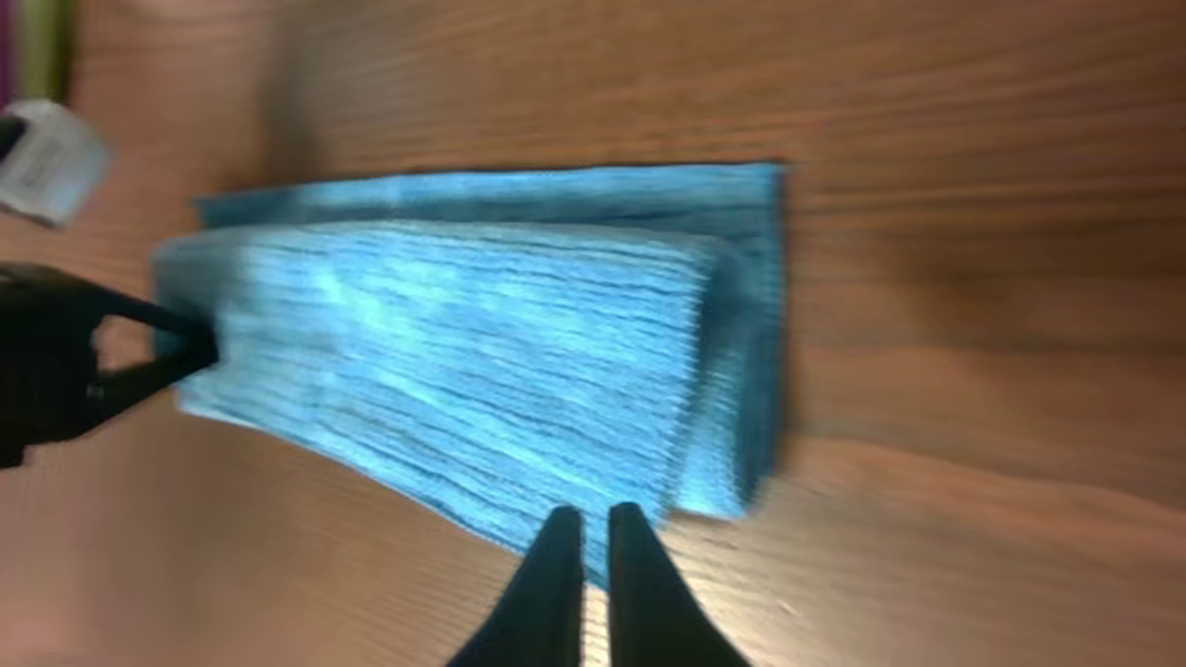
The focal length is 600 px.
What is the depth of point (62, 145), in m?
0.22
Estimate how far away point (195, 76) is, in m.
0.34
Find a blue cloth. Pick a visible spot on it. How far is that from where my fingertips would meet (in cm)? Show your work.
Where the fingertips would meet: pixel (586, 551), depth ≈ 9.5 cm
Blue cloth: pixel (501, 332), depth ≈ 18.4 cm
Forward = object depth - fingertip depth = 18.4 - 9.5 = 8.9 cm
Right of the fingertips ≈ -2.6 cm
Down from the fingertips ≈ -3.4 cm
Straight-line distance = sqrt(forward^2 + right^2 + down^2) = sqrt(8.9^2 + (-2.6)^2 + (-3.4)^2) = 9.9 cm
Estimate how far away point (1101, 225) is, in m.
0.13
